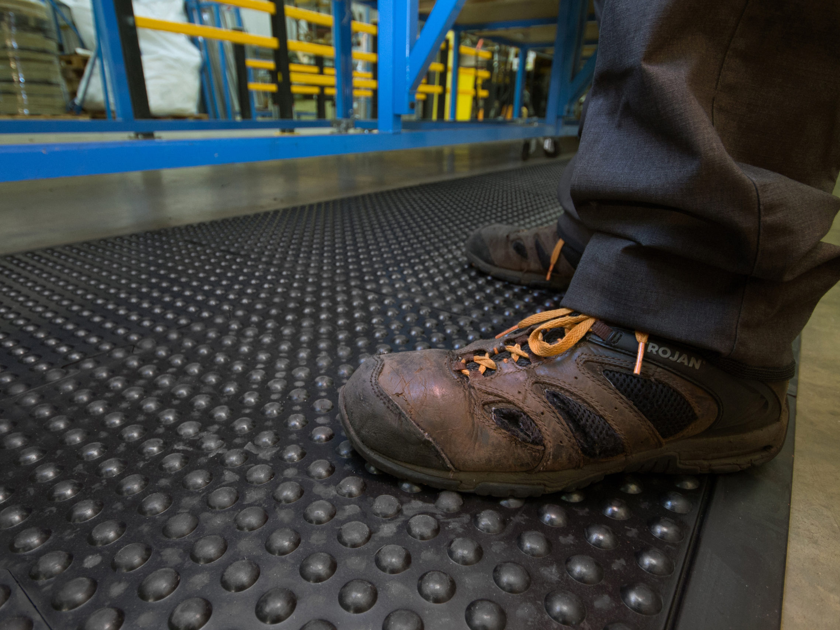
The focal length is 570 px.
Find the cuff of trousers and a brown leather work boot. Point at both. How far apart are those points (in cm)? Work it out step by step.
Cuff of trousers: pixel (679, 302), depth ≈ 35.6 cm
Brown leather work boot: pixel (558, 411), depth ≈ 37.5 cm
Offset in the image plane ≈ 9.9 cm
Depth offset = 37.5 - 35.6 = 1.9 cm
Straight-line distance = √(offset in the image plane² + depth offset²) = √(9.9² + 1.9²) = 10.1 cm
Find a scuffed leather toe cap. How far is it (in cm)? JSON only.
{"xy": [385, 420], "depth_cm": 36.8}
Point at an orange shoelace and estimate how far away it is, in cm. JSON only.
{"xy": [561, 345], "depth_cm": 37.9}
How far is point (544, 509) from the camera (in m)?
0.363
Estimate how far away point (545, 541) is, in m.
0.341
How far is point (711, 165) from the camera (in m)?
0.314
